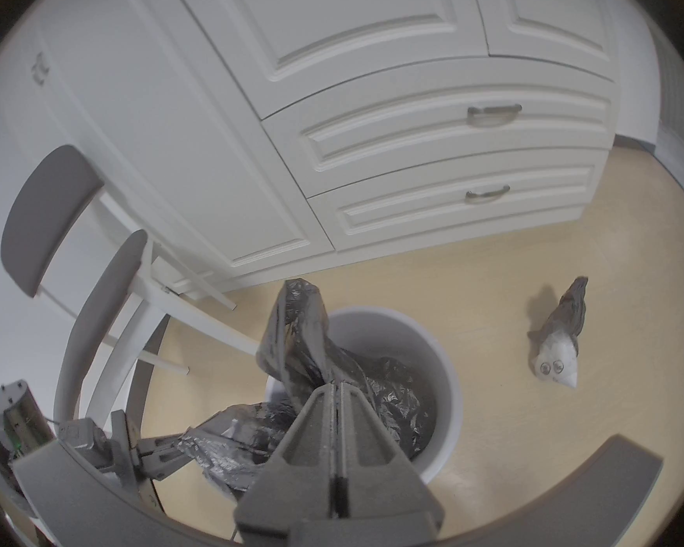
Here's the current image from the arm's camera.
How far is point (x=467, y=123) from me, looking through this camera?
Roughly 277 millimeters
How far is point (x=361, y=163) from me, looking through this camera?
Roughly 361 millimeters
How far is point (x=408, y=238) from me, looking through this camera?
Roughly 529 millimeters
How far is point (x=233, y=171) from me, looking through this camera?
Roughly 362 millimeters
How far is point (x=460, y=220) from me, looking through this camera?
Roughly 459 millimeters
